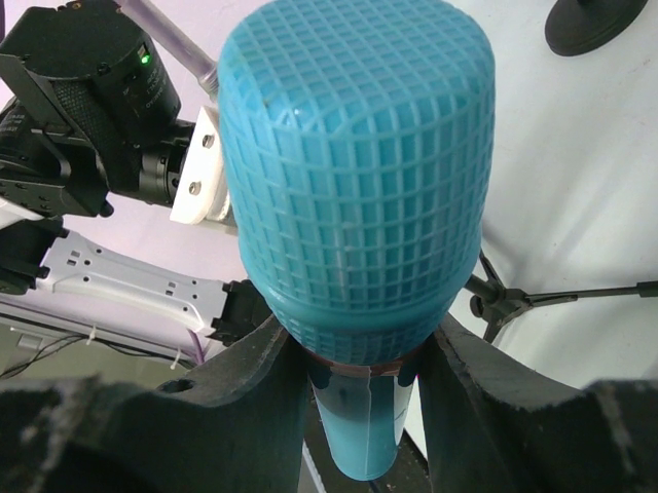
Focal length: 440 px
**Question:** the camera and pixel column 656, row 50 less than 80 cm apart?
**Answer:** yes

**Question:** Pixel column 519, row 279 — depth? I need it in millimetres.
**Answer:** Maybe 408 mm.

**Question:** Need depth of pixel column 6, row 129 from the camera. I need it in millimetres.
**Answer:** Somewhere near 276 mm.

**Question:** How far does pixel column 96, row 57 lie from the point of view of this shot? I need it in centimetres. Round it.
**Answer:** About 20 cm from the camera.

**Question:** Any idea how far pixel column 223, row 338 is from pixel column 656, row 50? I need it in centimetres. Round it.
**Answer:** I'd say 56 cm.

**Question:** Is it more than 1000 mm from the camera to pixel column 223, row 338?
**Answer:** no

